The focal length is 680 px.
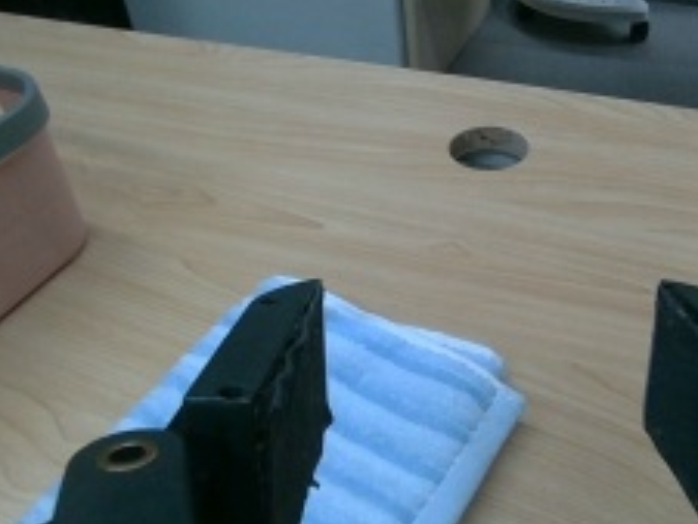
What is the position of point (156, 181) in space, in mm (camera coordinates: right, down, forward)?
(-116, -49, 431)

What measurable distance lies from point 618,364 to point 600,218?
0.334 ft

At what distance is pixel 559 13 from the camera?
175.7 centimetres

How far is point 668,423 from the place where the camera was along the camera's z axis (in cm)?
8.7

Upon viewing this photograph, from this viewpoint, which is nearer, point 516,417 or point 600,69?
point 516,417

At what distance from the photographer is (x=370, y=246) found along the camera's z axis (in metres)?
0.36

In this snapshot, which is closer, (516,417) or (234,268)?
(516,417)

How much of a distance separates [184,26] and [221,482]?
1.81 meters

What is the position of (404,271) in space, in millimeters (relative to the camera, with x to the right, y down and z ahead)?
(29, 5, 340)

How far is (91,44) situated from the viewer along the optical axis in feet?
1.97

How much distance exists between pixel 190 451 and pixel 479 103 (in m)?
0.42

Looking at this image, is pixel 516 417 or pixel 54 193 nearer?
pixel 516 417

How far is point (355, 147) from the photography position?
0.43m

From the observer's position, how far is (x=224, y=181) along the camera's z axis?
42.2 cm

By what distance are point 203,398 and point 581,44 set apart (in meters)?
1.89

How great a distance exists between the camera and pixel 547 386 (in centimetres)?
27.5

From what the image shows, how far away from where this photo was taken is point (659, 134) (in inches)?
15.87

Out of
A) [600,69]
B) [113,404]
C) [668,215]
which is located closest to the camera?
[113,404]

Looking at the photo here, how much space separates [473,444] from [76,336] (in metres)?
0.20

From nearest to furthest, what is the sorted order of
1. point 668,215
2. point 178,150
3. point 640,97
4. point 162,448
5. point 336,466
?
point 162,448, point 336,466, point 668,215, point 178,150, point 640,97

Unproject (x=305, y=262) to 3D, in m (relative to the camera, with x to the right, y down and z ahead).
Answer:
(-0.021, 0.000, 0.355)

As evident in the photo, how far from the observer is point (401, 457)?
24.1 centimetres

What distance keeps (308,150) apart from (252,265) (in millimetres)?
110
